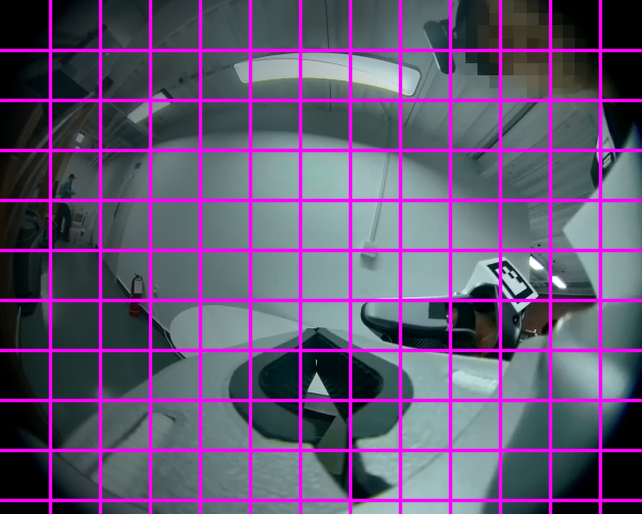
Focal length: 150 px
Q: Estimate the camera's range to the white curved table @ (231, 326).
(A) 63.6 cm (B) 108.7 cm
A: A
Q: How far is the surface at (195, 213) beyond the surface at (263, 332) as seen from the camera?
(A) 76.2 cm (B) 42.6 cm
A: B
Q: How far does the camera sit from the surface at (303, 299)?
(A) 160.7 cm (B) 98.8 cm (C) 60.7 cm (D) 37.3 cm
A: B
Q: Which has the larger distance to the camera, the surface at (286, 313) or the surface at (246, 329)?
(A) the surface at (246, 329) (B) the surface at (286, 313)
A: B
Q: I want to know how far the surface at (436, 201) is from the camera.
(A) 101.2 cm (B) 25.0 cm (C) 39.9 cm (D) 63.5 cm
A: A
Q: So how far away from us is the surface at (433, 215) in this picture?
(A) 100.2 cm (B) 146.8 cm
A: A
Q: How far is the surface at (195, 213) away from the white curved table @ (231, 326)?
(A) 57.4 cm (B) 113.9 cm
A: B
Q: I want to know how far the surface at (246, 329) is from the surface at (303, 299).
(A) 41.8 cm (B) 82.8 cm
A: A
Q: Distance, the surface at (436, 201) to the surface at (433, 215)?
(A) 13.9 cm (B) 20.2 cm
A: A
